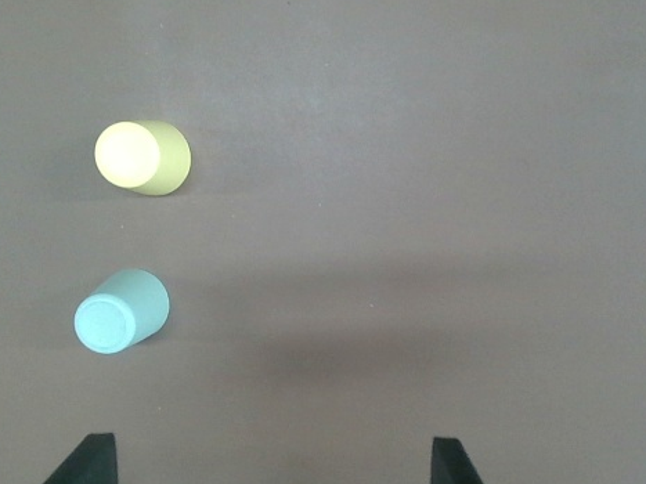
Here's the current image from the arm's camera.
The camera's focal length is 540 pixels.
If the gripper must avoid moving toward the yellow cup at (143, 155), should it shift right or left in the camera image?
right
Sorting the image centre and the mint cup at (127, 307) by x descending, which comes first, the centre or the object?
the centre
